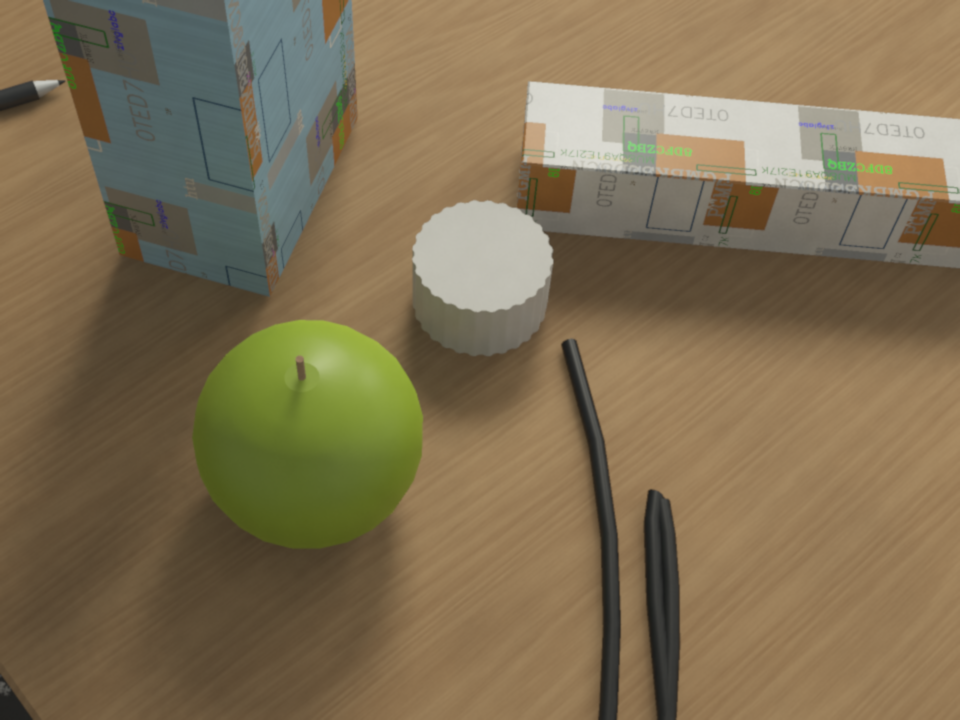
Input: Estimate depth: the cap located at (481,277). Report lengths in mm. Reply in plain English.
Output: About 479 mm.
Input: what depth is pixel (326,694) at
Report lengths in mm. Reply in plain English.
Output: Around 421 mm.
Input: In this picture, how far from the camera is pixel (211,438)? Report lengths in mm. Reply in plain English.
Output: It's about 408 mm away.
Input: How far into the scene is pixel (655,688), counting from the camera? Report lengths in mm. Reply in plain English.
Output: It's roughly 423 mm from the lens.
